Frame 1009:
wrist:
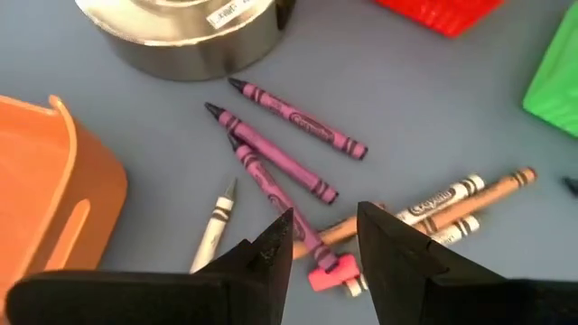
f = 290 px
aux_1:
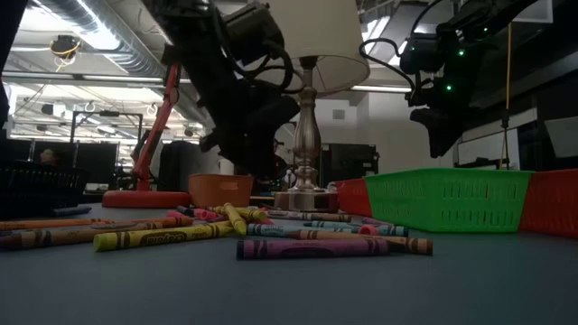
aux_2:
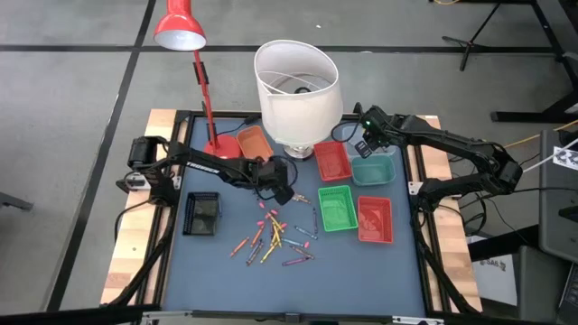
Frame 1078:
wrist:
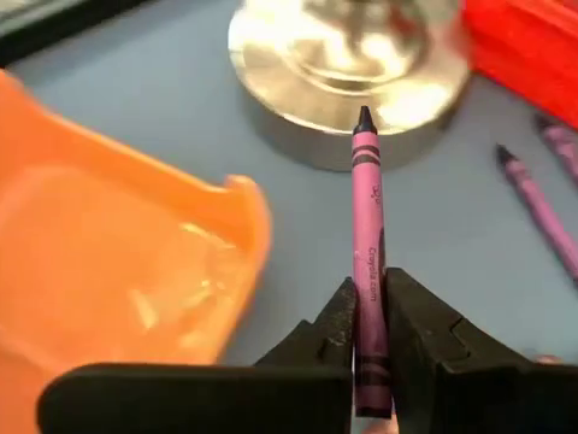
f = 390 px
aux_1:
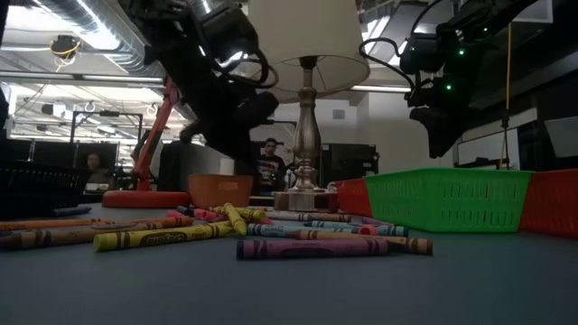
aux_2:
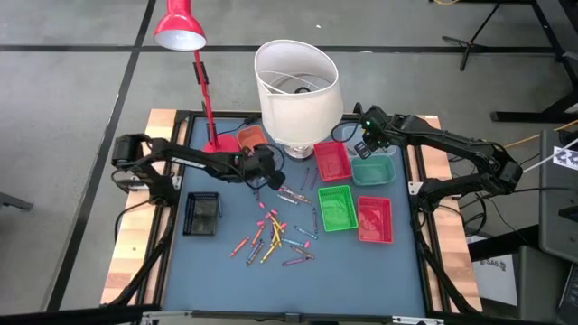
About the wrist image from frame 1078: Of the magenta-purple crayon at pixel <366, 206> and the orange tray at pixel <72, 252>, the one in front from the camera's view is the magenta-purple crayon.
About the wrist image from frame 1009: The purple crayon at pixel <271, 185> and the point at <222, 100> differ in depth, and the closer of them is the purple crayon at pixel <271, 185>.
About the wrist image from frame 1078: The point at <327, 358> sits 6.0 cm from the camera.
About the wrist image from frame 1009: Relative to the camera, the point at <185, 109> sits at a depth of 17.2 cm.
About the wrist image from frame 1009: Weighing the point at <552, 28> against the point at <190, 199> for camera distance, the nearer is the point at <190, 199>.
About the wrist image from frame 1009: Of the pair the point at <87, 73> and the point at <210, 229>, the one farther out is the point at <87, 73>.
